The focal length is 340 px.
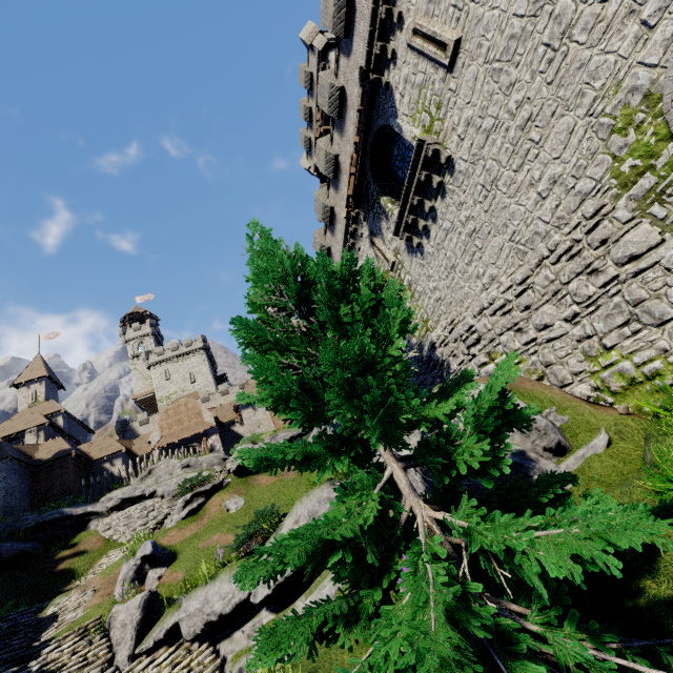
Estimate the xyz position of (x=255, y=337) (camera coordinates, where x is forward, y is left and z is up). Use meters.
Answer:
(4.80, 1.16, -0.01)

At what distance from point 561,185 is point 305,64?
2899 cm

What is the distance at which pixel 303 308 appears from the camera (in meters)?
4.94

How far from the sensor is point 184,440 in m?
35.3

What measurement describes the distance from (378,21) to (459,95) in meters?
4.79

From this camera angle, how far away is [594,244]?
814 centimetres

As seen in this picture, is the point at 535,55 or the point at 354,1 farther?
the point at 354,1

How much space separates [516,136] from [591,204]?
9.38 feet

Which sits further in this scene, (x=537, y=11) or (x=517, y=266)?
(x=517, y=266)

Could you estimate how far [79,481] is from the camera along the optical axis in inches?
1200

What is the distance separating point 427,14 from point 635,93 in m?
7.20

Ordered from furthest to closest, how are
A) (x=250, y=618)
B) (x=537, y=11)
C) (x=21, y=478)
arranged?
(x=21, y=478), (x=250, y=618), (x=537, y=11)

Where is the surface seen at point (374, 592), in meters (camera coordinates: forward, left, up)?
(3.22, -0.37, -2.45)

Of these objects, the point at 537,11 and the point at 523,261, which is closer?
the point at 537,11

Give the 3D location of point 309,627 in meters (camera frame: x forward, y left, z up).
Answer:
(3.01, 0.24, -2.60)

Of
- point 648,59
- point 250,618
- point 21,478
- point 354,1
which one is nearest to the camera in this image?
point 648,59

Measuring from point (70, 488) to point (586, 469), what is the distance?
3700 cm

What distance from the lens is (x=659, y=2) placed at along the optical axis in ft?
20.1

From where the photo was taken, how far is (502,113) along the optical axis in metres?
9.45

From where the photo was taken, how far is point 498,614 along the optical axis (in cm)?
337

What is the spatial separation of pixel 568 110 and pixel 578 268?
12.2 feet

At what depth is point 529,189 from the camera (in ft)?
30.9

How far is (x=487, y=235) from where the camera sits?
11.2m
